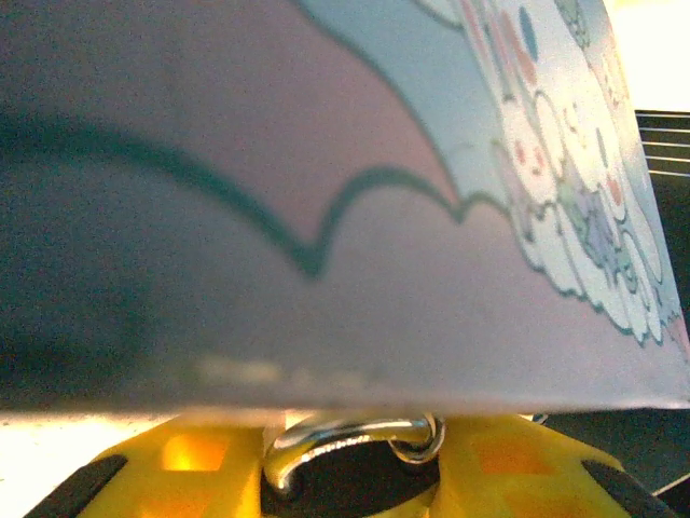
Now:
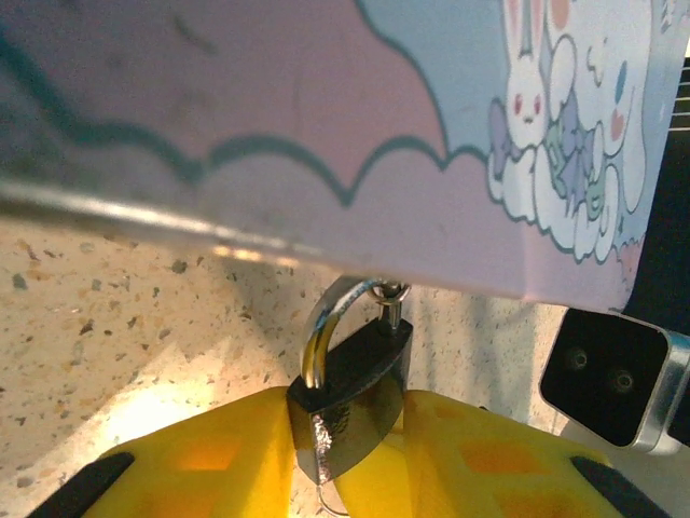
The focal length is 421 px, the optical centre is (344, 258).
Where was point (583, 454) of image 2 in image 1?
on the gripper
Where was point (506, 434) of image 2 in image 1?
on the gripper
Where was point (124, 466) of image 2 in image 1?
on the gripper
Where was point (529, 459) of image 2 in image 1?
on the gripper
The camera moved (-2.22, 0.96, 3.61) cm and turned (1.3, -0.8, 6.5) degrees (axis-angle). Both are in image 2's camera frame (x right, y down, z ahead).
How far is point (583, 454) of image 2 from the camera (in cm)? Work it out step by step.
Match in image 1: it moves with the camera, so can't triangulate
Depth by eye ≈ 6.3 cm
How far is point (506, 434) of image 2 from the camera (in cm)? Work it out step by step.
Match in image 1: it moves with the camera, so can't triangulate
Depth by eye ≈ 7.0 cm
